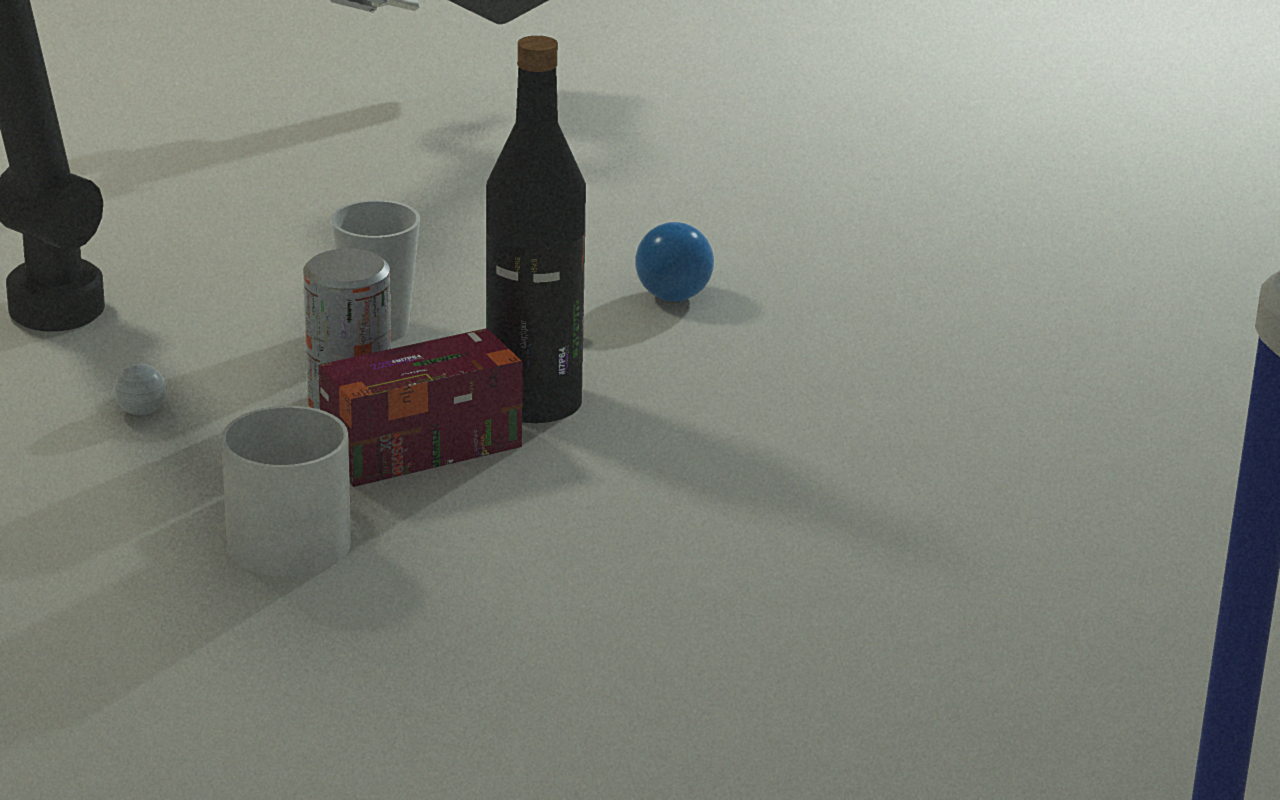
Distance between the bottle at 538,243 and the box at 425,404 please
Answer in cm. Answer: about 15 centimetres
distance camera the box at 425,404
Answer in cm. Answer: about 214 centimetres
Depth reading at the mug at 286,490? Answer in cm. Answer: about 200 centimetres
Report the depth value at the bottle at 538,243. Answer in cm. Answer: about 217 centimetres
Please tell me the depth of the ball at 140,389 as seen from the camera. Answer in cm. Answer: about 221 centimetres
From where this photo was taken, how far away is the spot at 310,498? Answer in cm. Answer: about 201 centimetres
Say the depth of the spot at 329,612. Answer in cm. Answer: about 199 centimetres
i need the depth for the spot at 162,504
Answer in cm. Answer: about 212 centimetres
